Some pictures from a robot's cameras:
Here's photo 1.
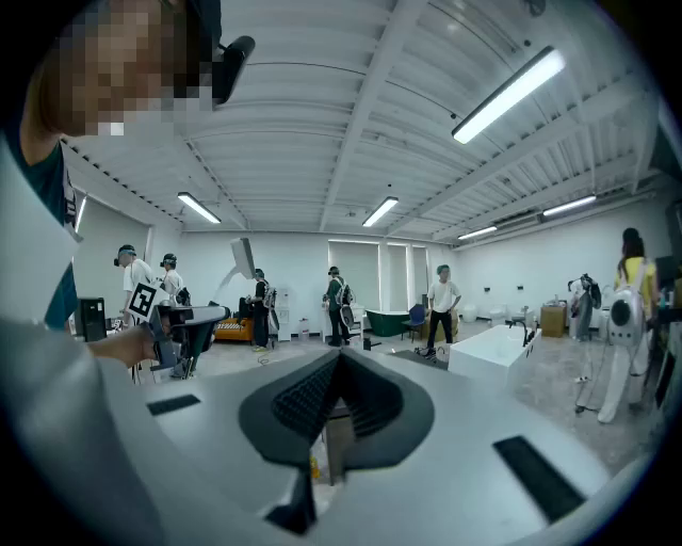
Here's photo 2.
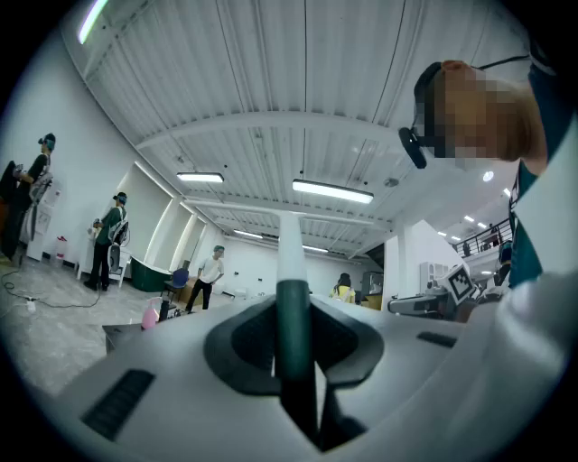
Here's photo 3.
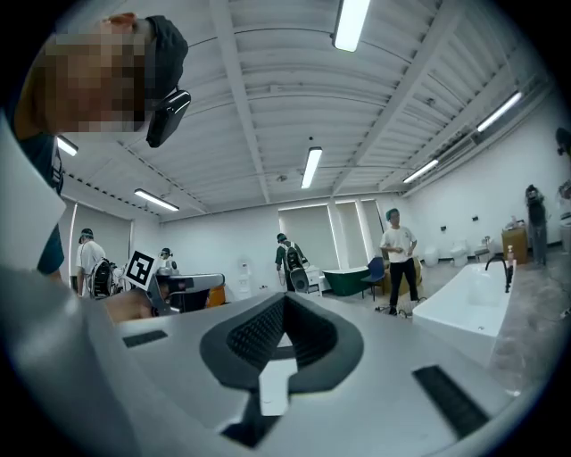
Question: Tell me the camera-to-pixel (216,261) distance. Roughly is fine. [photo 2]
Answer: 2.7 m

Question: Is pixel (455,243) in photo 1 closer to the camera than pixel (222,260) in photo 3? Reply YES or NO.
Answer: NO

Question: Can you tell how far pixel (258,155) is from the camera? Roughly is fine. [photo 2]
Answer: 1.9 m

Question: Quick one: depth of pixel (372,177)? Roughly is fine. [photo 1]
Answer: 2.1 m

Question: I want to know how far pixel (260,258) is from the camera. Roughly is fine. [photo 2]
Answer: 5.4 m

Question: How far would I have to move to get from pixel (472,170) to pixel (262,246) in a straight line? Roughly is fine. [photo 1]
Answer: 4.5 m

